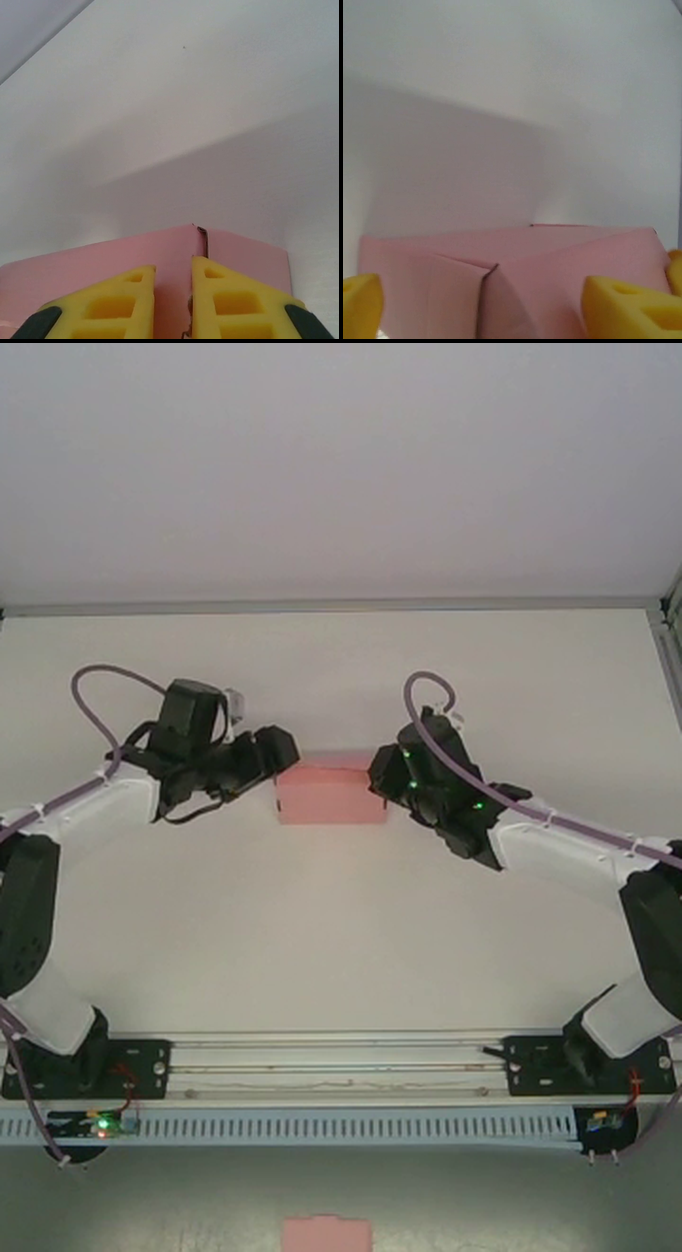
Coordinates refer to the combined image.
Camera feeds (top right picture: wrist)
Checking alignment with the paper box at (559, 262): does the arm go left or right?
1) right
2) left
1) right
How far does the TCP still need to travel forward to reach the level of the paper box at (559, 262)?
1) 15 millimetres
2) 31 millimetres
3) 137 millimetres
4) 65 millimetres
1) 15 millimetres
